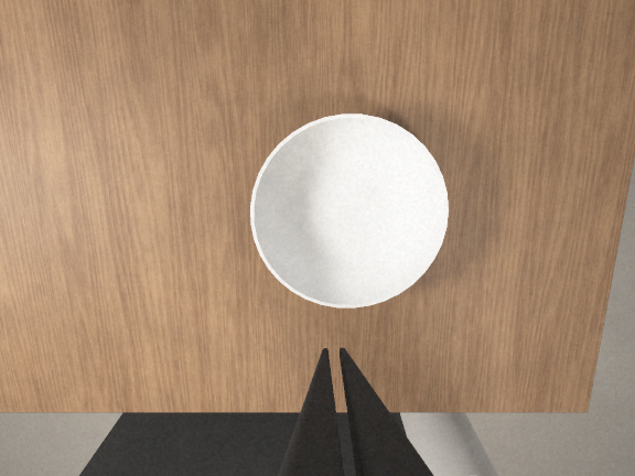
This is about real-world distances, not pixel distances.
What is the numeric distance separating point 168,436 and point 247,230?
0.614 m

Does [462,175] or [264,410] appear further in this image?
[264,410]

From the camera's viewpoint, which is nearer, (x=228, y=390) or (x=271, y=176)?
(x=271, y=176)

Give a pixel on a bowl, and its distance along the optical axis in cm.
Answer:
[348, 211], 38.0 cm

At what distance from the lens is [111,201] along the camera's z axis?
1.253 ft

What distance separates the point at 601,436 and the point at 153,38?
1.972 m

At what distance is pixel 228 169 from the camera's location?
1.228 ft

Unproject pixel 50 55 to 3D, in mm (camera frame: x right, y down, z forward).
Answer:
(-236, -161, 349)

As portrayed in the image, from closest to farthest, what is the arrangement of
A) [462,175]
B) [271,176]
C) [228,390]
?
[271,176]
[462,175]
[228,390]

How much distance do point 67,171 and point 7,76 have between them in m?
0.094

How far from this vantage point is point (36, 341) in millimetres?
420

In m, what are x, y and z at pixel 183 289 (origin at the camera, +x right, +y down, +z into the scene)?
(-0.136, 0.052, 0.405)

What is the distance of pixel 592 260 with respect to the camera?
397 millimetres

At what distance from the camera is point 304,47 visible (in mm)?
348

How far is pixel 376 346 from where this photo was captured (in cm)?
42.0

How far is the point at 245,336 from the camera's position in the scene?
41.8cm

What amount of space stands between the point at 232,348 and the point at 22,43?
1.122 ft

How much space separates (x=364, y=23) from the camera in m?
0.344
